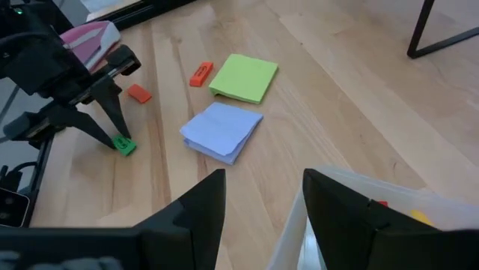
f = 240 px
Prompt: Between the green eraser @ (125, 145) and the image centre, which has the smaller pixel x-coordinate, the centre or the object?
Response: The object

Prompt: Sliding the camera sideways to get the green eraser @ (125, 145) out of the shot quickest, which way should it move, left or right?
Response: Right

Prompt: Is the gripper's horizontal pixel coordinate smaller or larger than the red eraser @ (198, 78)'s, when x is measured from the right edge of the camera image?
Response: Smaller

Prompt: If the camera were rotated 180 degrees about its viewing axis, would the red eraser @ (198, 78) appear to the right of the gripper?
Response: Yes

